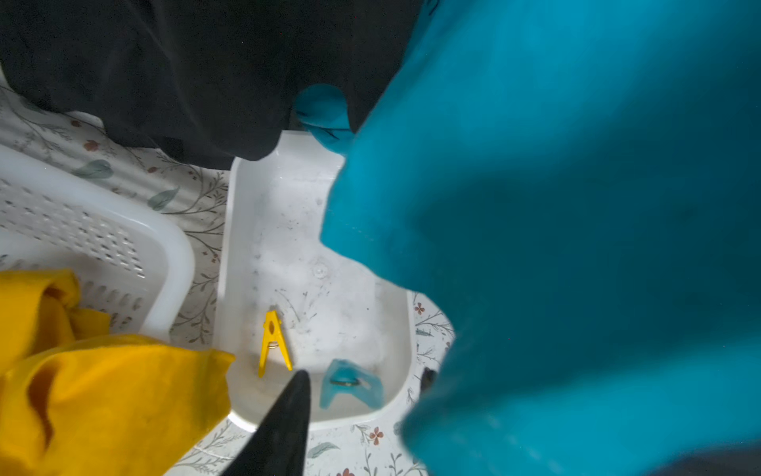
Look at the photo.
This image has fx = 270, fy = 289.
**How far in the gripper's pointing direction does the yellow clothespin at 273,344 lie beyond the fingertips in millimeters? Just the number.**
127

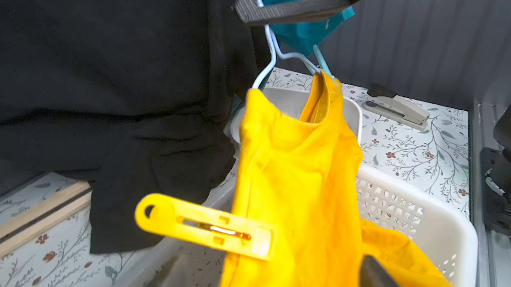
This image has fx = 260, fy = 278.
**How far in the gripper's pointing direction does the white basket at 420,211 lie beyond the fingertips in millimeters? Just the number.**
173

